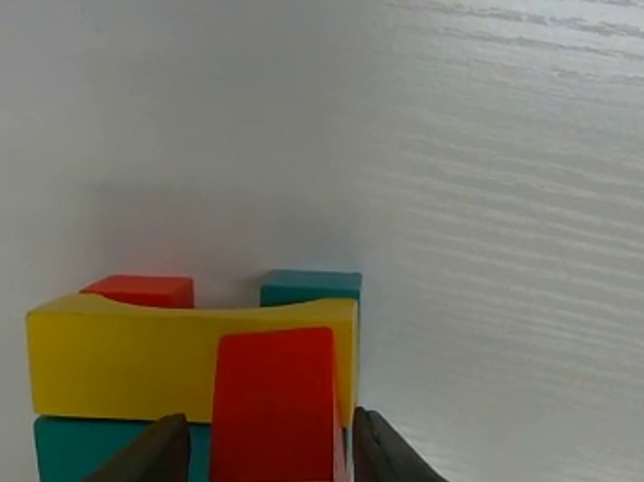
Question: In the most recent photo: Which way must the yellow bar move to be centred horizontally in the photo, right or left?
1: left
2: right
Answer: 2

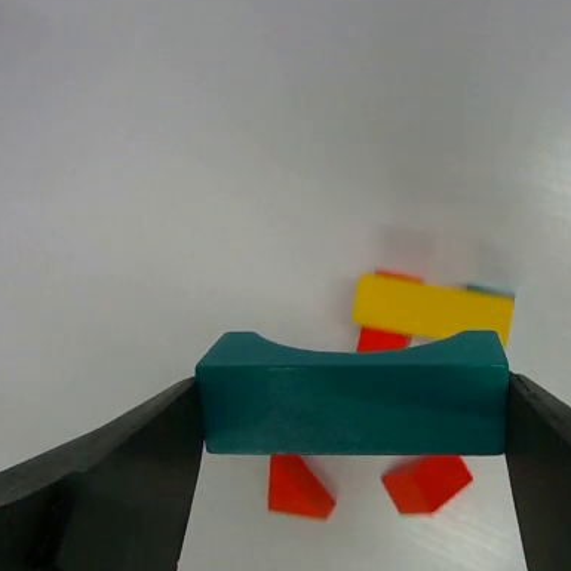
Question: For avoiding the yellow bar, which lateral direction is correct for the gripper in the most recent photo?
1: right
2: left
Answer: 2

